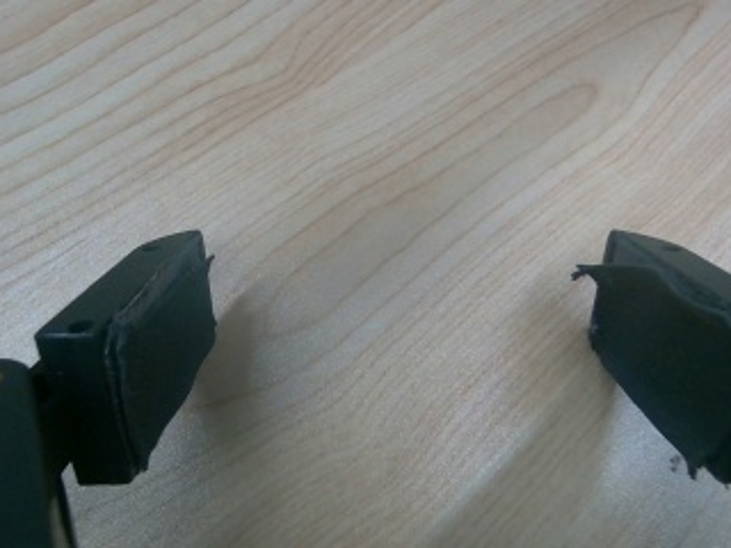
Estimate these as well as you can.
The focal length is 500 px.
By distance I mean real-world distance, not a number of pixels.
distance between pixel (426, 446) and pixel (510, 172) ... 6.8 cm
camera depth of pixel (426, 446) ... 9.7 cm
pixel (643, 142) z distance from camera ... 12.6 cm
